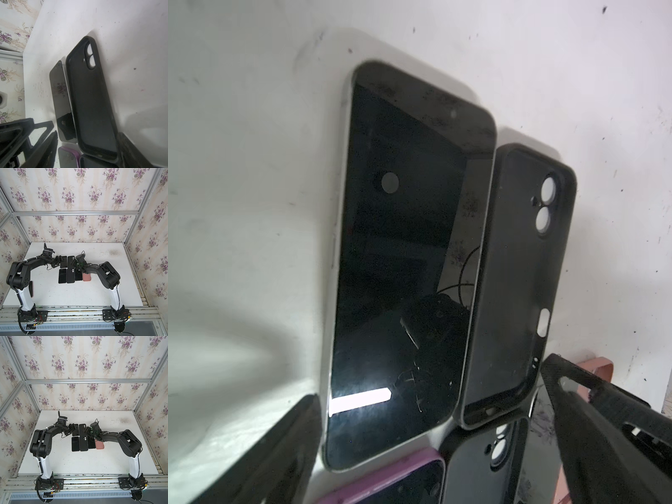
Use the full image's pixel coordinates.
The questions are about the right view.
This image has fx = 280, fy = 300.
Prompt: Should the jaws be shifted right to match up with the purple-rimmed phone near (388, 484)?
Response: no

